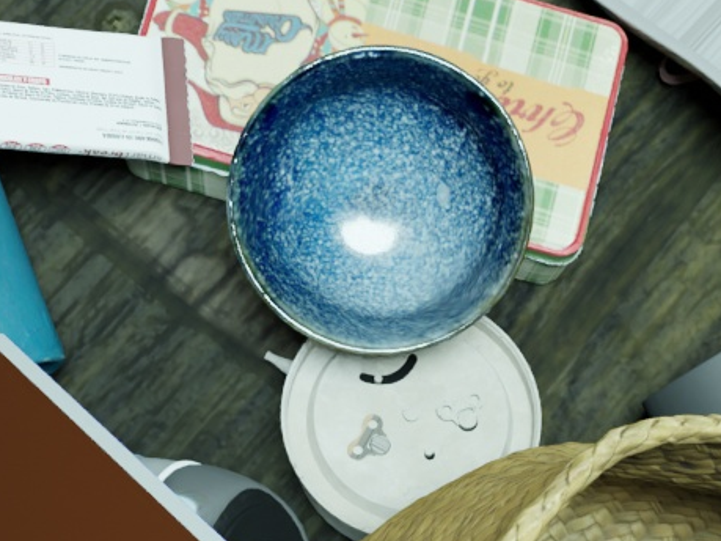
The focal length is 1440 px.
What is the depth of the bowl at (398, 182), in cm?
56.2
